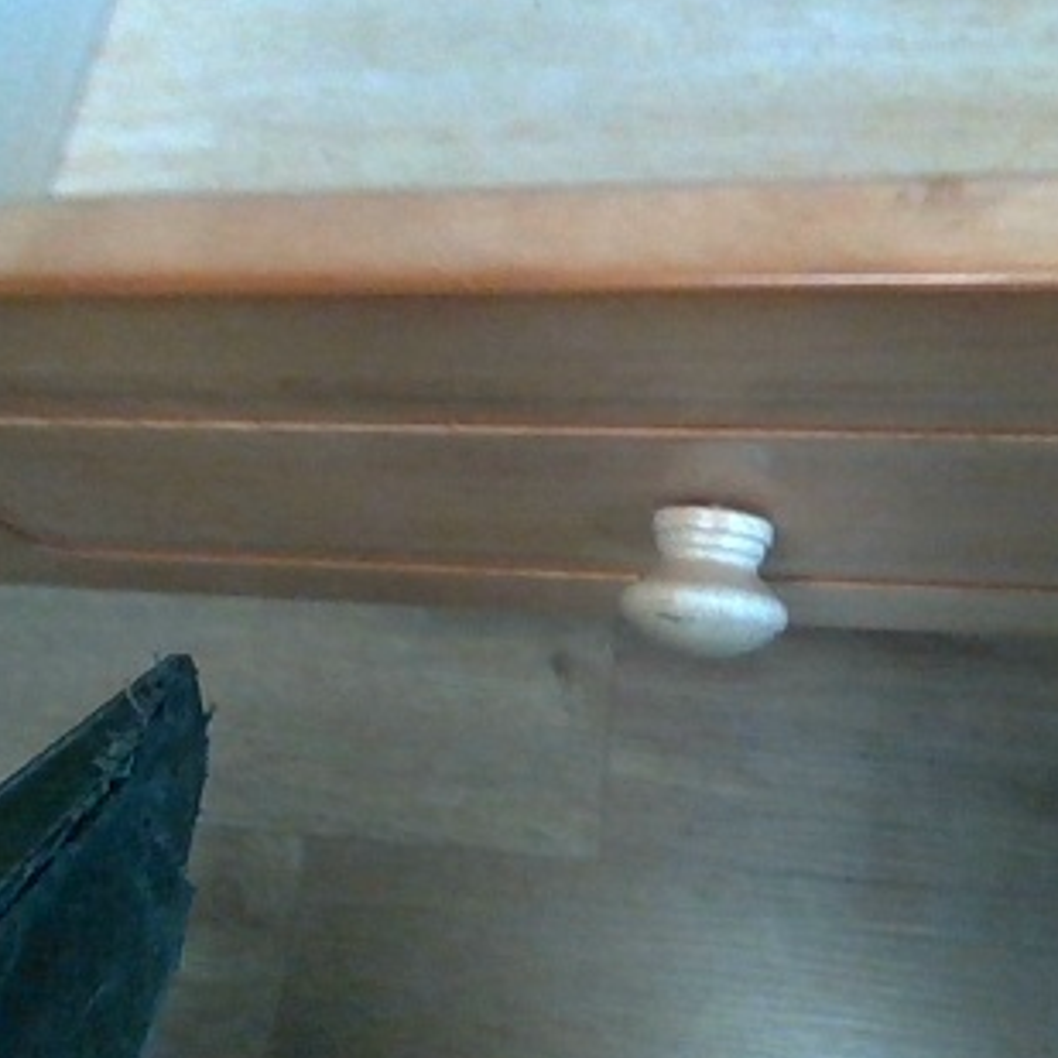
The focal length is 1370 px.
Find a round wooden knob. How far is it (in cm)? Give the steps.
Pixel: (703, 600)
Edge pixels: (703, 508), (703, 655)
Apparent size = 655 − 508 = 147 px
Actual size ≈ 2.1 cm
Distance = focal length × actual size / apparent size = 1370 × 2.1 / 147 = 19.6 cm
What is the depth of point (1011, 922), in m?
0.481
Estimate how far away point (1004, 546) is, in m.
0.205
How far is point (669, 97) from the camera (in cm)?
28.7
